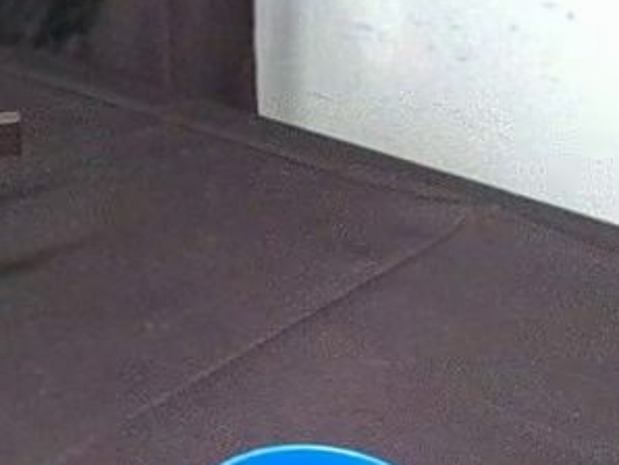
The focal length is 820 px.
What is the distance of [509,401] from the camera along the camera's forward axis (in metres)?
0.32

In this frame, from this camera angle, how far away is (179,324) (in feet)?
1.22

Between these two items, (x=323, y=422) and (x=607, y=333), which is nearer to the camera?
(x=323, y=422)

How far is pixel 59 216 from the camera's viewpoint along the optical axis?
47.7 cm

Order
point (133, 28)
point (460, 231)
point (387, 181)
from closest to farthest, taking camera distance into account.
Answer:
point (460, 231)
point (387, 181)
point (133, 28)

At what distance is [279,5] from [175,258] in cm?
60.3

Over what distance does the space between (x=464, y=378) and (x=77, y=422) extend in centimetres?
15.7

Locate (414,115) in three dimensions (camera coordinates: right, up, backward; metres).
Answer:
(0.108, 0.119, -0.881)

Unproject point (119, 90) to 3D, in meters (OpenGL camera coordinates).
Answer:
(-0.162, 0.120, -0.708)

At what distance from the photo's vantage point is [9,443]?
11.63 inches

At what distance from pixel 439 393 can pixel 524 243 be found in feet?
0.48

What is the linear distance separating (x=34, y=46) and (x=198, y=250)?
52.1 centimetres

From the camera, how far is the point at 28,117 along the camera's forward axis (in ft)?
2.12

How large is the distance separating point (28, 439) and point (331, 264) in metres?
0.18

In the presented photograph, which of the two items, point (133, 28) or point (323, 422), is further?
point (133, 28)

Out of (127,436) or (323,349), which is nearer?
(127,436)

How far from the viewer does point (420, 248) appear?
442mm

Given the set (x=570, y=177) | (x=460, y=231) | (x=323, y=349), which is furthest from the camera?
(x=570, y=177)

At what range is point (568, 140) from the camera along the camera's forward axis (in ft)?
2.51

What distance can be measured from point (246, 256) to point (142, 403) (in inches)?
5.22

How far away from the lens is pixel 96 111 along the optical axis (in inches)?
25.83

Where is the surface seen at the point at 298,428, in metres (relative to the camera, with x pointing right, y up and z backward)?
(-0.004, -0.075, -0.306)

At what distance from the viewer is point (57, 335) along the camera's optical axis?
1.189 feet
